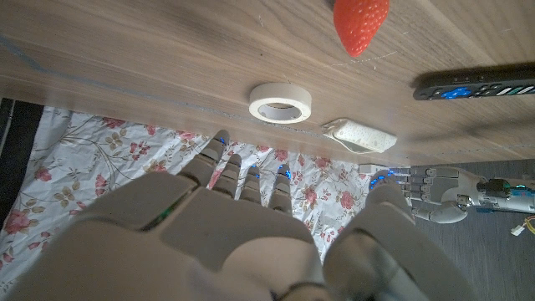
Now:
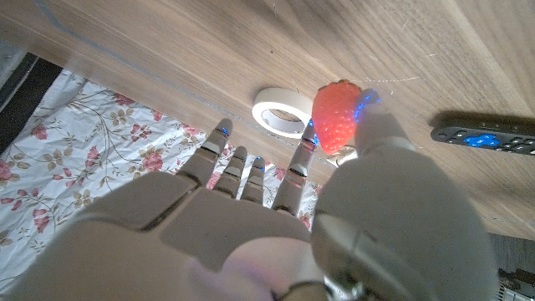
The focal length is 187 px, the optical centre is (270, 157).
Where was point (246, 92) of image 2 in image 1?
[239, 92]
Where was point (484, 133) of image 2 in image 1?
[457, 87]
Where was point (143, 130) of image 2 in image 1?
[141, 147]
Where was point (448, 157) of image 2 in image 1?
[431, 109]
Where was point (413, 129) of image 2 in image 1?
[397, 93]
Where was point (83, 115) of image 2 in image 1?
[79, 147]
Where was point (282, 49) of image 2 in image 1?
[270, 51]
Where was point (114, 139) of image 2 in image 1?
[116, 162]
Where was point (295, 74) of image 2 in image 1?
[285, 69]
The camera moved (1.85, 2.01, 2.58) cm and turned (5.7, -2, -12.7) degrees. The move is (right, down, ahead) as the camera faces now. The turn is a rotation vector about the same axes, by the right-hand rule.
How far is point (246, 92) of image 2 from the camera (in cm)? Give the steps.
Same point in image 1: (239, 92)
Lens distortion: small
With the camera's turn undone = (239, 92) rotated by (-5.7, 2, 12.7) degrees = (259, 108)
Parallax in y = 108 - 92 = 16 px
Pixels from centre = 108 - 157 = -49 px
Depth = (focal length · move down - pixels from centre · move ahead) / parallax = (187 · 2.01 - (-49) · 2.58) / 16 = (375.87 - (-126.42)) / 16 = 502.29 / 16 = 31.4 cm
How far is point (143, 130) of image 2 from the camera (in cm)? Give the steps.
Same point in image 1: (141, 147)
Lens distortion: small
With the camera's turn undone = (141, 147) rotated by (-5.7, 2, 12.7) degrees = (154, 139)
Parallax in x = 154 - 143 = 11 px
Pixels from centre = 154 - 270 = -116 px
Depth = (focal length · move right - pixels from centre · move ahead) / parallax = (187 · 1.85 - (-116) · 2.58) / 11 = (345.95 - (-299.28)) / 11 = 645.23 / 11 = 58.7 cm
